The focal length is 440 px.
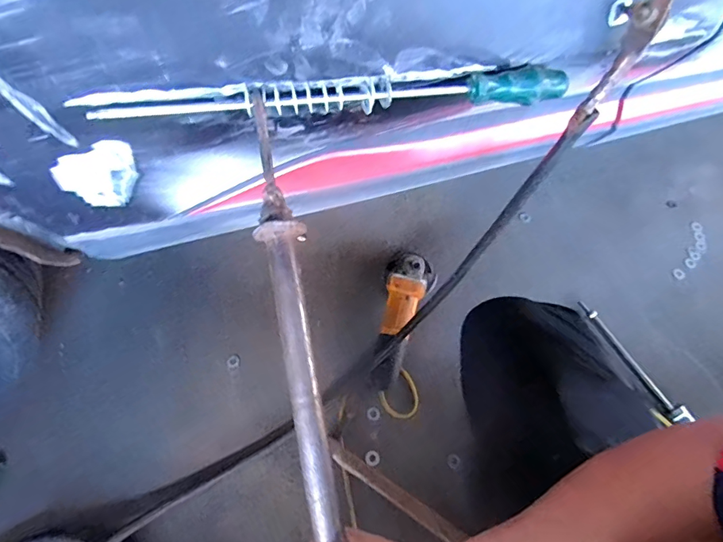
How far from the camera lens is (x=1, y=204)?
39.5 centimetres

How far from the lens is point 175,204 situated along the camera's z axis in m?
0.467

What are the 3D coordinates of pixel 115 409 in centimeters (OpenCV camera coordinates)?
(-45.4, 25.5, 81.9)

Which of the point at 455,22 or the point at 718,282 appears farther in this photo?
the point at 718,282

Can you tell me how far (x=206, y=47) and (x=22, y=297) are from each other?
1.634 feet

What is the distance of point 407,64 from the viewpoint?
0.371 m

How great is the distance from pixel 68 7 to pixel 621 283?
38.98 inches

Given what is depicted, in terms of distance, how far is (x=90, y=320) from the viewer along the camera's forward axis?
2.870ft

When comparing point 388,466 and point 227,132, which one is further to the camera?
point 388,466

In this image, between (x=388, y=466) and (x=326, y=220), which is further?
(x=326, y=220)

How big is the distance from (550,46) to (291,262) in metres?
0.296

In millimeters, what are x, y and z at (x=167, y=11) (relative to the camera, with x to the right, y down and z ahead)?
(-125, -168, 287)

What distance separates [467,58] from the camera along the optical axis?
38.5 centimetres

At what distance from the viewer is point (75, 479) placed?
2.485 ft

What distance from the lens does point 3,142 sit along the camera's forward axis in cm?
33.5

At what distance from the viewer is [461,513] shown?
2.423 ft

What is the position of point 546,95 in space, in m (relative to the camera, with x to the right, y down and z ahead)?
(0.165, -0.157, 0.395)

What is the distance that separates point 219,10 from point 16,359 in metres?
0.597

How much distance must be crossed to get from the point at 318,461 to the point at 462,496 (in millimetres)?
561

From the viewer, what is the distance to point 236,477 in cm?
76.3

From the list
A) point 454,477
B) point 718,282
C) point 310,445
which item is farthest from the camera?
point 718,282

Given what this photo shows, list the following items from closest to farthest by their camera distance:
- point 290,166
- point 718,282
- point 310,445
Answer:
point 310,445 → point 290,166 → point 718,282

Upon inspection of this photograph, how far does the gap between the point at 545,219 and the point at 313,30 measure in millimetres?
794
